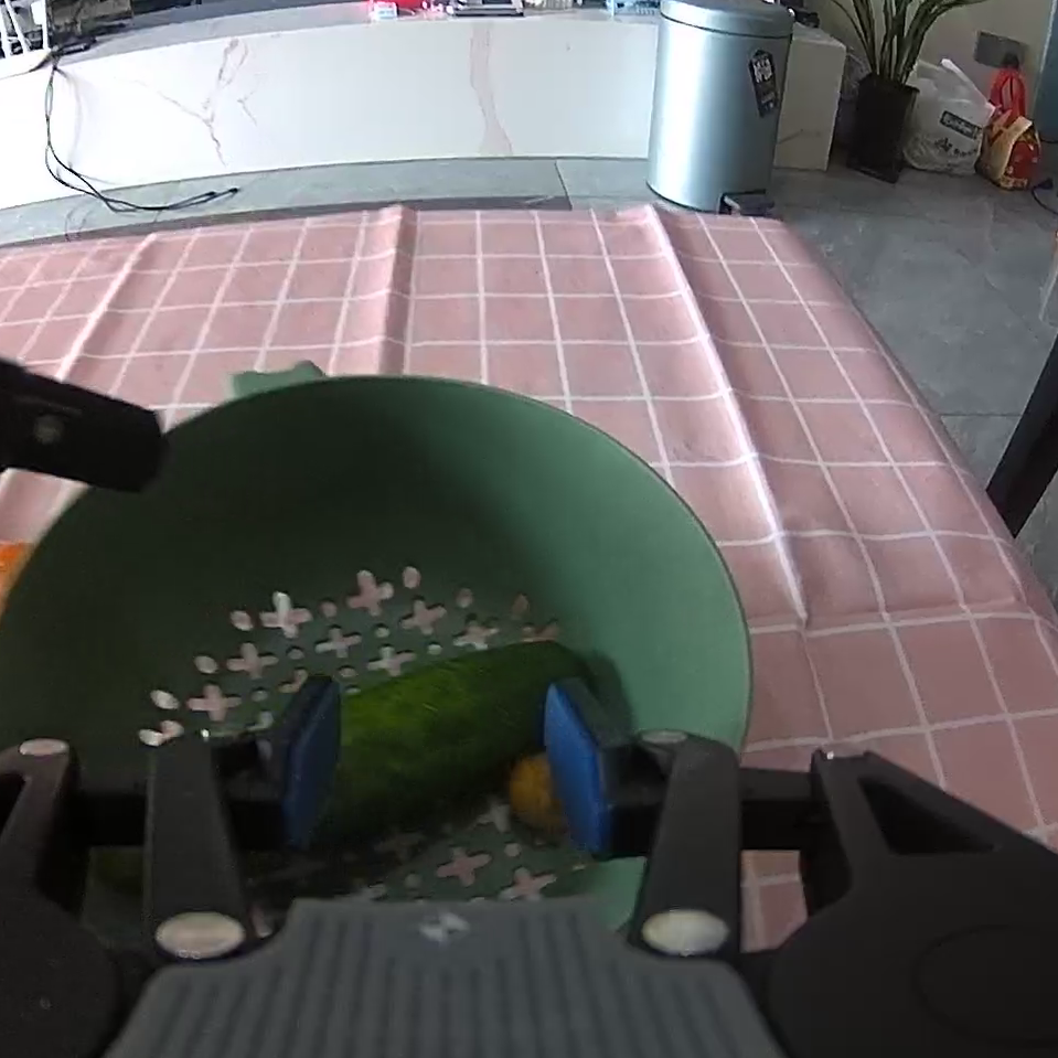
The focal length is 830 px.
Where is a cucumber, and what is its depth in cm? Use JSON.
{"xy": [436, 735], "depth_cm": 23.2}
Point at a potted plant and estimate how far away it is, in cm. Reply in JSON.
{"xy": [889, 23], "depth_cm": 140.6}
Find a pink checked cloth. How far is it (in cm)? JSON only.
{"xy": [706, 342], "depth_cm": 41.1}
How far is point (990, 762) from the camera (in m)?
0.238
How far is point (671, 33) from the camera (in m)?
1.275
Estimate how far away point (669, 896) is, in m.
0.062
